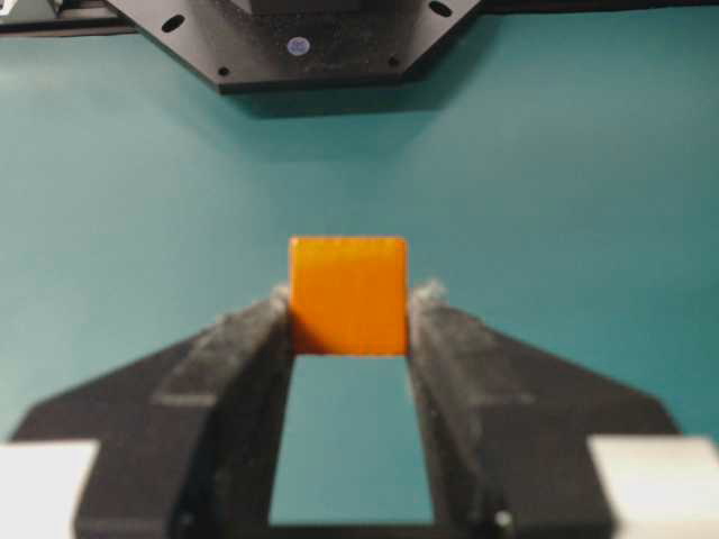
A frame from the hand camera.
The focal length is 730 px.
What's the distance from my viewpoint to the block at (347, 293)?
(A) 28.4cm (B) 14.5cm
B
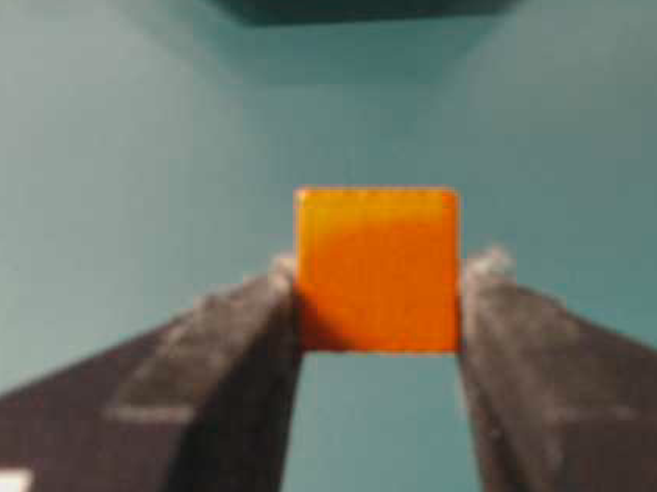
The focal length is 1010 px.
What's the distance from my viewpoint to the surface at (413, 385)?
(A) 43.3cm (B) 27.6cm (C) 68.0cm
B
